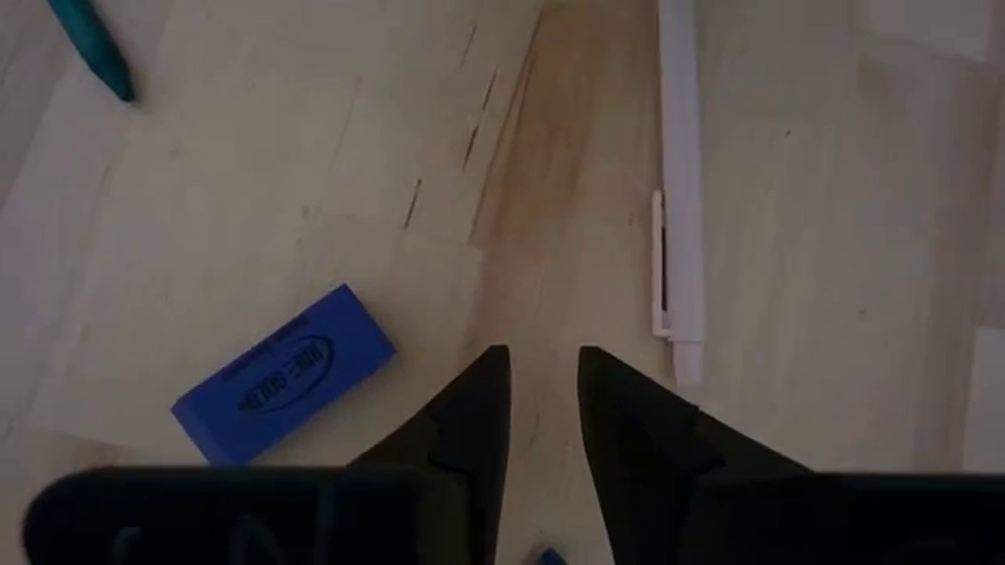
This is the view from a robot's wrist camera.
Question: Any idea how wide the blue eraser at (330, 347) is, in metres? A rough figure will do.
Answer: 0.02 m

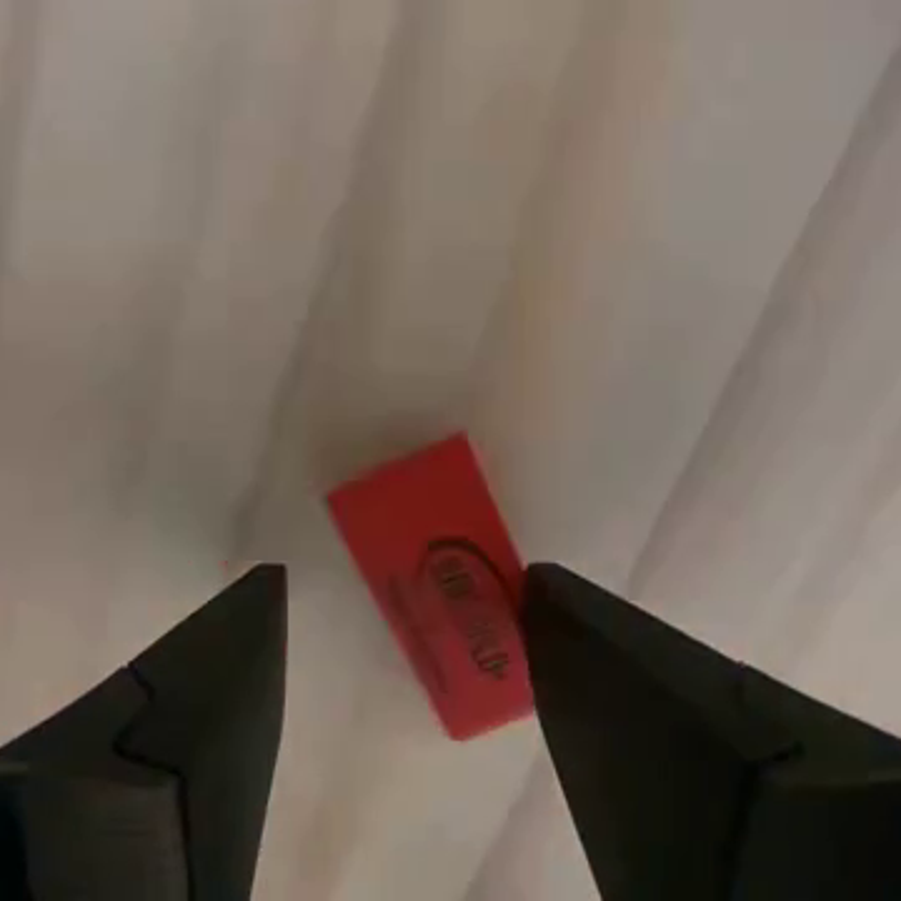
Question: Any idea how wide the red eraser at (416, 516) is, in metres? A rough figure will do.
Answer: 0.02 m

